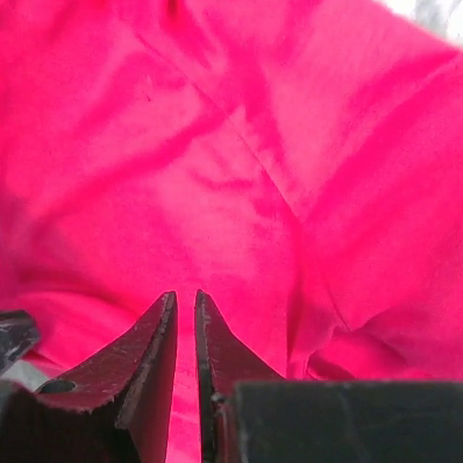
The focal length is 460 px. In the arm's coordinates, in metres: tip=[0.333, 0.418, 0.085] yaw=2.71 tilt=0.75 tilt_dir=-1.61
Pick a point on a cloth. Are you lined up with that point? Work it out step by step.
Cloth: pixel (263, 142)
Spot straight below the gripper: (227, 272)
Gap right in the image ≈ 0.012 m
Gap up in the image ≈ 0.053 m
Image right, in the arm's axes = (cos(yaw), sin(yaw)) = (cos(2.71), sin(2.71)) = (-0.908, 0.418)
Image up, in the arm's axes = (-sin(yaw), cos(yaw)) = (-0.418, -0.908)
Move = gap right × image right + gap up × image up = 0.012 × (-0.908, 0.418) + 0.053 × (-0.418, -0.908) = (-0.033, -0.043) m
Target = tip + move = (0.333, 0.418) + (-0.033, -0.043) = (0.300, 0.375) m
Length of the move = √((-0.033)² + (-0.043)²) = 0.054 m
Lined up (within 0.02 m)? 0.054 ≥ 0.02, so no
